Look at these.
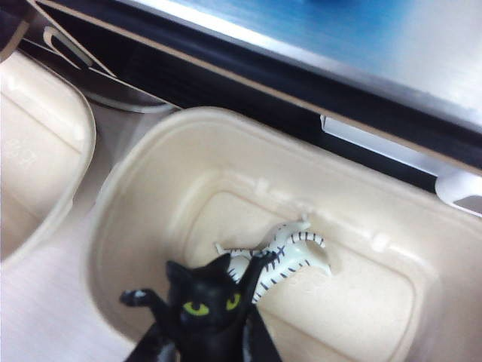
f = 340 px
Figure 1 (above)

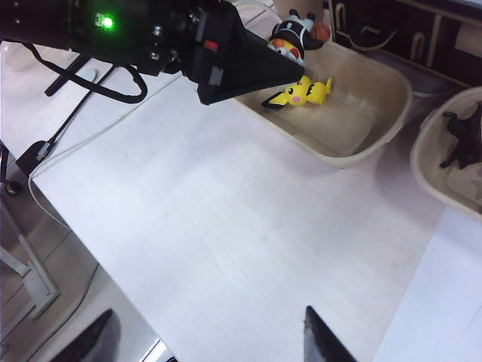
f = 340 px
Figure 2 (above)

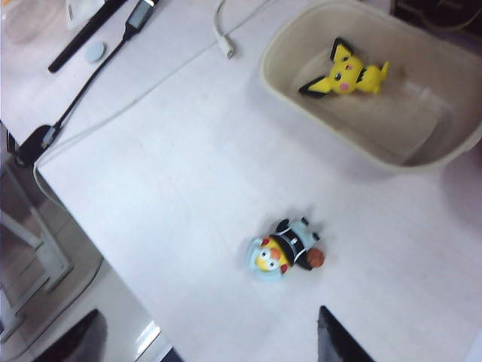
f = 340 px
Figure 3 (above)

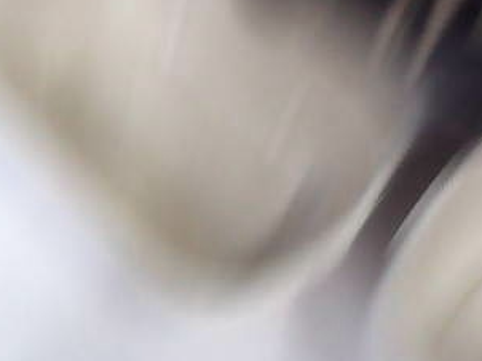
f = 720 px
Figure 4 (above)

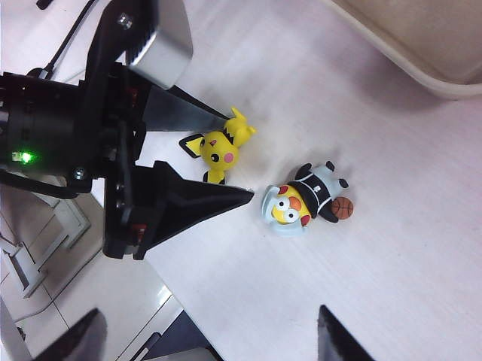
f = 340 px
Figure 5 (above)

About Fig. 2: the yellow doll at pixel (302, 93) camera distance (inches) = 15
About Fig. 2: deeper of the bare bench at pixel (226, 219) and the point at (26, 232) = point at (26, 232)
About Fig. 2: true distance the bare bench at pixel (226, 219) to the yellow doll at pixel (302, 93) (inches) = 6
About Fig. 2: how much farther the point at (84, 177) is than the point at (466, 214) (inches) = 8
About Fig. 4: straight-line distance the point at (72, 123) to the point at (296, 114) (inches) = 4
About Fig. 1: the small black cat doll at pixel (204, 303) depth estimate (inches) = 3
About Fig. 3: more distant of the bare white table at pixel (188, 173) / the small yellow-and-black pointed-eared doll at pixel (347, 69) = bare white table
